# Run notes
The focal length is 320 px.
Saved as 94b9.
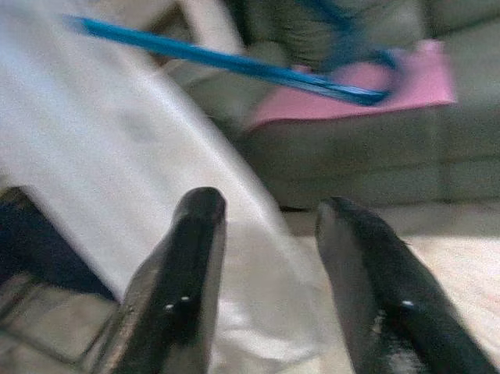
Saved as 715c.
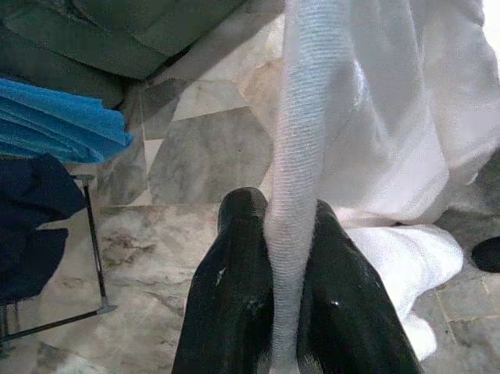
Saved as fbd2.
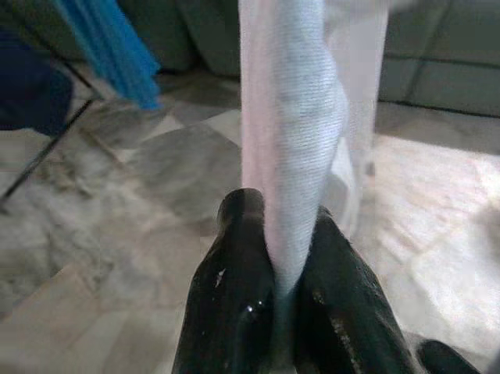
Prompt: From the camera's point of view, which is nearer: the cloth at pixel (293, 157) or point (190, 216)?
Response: cloth at pixel (293, 157)

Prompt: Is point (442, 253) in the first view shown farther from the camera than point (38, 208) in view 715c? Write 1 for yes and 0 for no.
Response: 1

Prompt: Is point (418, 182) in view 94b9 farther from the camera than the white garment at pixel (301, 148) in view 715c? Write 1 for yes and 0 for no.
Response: 1

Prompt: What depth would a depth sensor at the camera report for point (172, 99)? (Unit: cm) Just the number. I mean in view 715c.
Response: 111

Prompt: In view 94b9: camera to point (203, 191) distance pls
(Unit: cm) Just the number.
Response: 10

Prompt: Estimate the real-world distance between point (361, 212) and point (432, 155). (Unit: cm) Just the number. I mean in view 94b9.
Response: 88

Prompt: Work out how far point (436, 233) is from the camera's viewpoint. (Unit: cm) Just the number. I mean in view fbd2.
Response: 80

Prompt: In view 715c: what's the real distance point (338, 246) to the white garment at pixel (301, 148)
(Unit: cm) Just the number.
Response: 2

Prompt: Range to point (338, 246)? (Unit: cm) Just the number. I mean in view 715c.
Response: 6

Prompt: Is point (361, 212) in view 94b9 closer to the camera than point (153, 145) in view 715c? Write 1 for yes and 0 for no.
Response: 1

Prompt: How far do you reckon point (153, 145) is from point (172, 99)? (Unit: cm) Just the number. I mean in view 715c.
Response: 17

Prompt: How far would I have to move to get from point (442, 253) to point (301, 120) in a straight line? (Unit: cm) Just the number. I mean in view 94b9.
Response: 54

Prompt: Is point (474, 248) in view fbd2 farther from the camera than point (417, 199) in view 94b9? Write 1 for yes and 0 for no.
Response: 0

